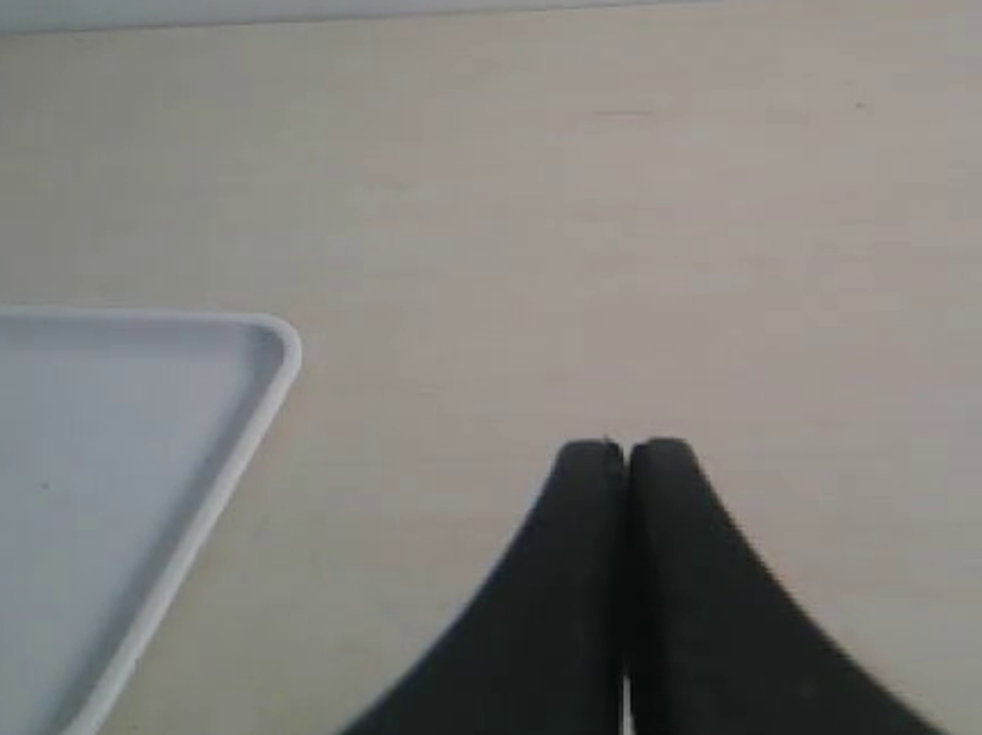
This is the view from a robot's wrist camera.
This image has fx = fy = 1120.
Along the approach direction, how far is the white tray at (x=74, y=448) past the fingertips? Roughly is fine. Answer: About 0.23 meters, forward only.
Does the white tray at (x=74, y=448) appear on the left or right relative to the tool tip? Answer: For the white tray at (x=74, y=448), it's left.
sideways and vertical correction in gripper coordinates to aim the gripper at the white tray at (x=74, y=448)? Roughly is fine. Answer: Go 0.18 meters to the left and 0.14 meters down.
